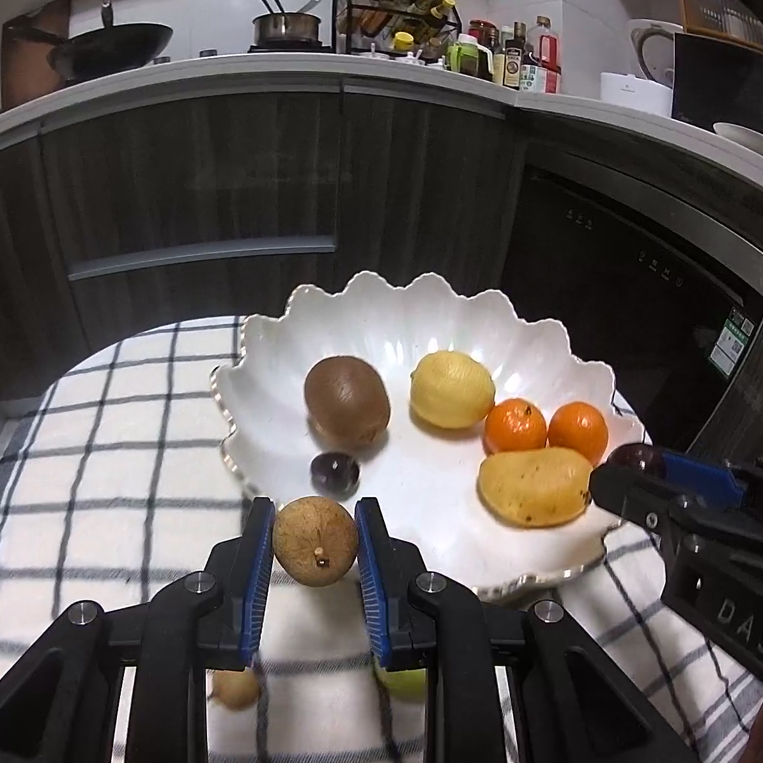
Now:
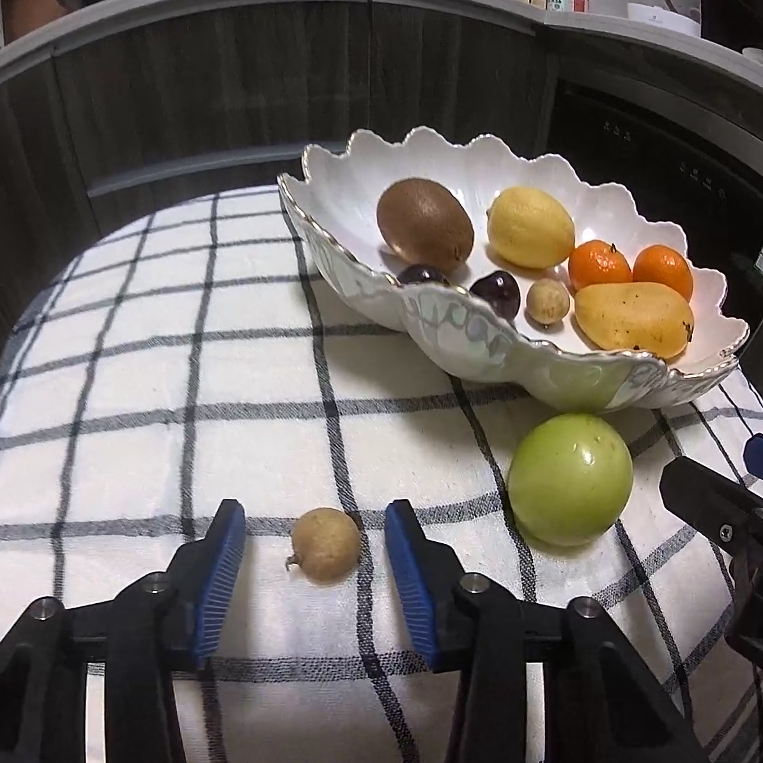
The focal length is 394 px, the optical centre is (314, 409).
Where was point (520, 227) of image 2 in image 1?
[436, 398]
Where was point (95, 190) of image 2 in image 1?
[76, 274]
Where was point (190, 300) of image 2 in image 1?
[146, 459]
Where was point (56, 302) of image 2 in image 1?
[35, 437]
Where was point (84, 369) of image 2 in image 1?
[62, 519]
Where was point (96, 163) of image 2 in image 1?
[77, 247]
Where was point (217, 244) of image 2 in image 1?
[172, 394]
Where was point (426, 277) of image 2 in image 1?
[333, 469]
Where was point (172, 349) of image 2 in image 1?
[131, 511]
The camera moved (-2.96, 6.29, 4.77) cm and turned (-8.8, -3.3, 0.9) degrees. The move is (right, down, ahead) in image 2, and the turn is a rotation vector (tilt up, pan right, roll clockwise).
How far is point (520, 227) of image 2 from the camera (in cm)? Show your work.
Same point in image 1: (436, 398)
Lens distortion: too large to triangulate
Estimated depth ~ 19.7 cm
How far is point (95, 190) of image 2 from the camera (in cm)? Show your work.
Same point in image 1: (76, 274)
Lens distortion: too large to triangulate
Estimated depth ~ 62.9 cm
